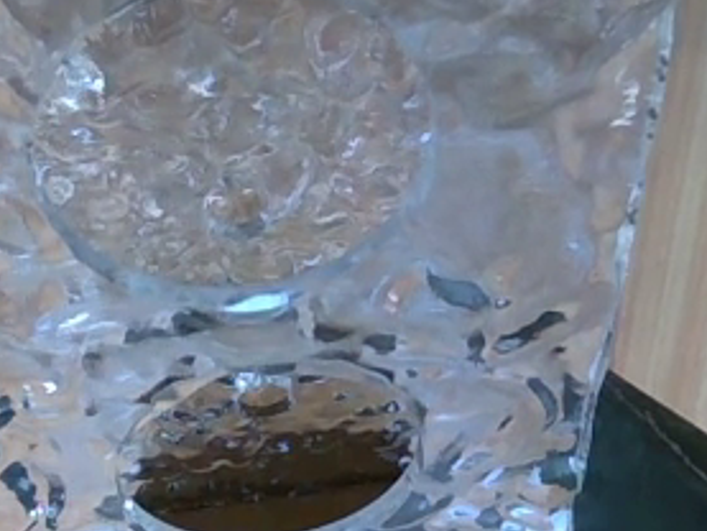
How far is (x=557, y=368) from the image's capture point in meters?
0.11

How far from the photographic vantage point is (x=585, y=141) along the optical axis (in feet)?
0.31

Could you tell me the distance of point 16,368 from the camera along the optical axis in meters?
0.10

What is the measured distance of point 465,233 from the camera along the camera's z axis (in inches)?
3.92

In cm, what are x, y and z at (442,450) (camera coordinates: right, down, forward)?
(0.9, 2.0, 12.0)

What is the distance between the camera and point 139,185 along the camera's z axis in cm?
9.0

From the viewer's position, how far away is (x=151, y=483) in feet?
0.38

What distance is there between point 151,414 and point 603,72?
0.178ft

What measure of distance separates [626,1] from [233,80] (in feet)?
0.10

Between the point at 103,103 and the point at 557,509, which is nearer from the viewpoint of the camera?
the point at 103,103

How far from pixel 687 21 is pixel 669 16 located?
0.10m

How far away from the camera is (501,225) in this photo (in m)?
0.10

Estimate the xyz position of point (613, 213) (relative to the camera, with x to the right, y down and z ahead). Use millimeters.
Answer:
(23, -5, 101)

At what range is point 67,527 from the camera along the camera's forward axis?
4.74 inches

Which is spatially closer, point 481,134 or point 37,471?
point 481,134

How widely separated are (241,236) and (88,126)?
0.02 metres

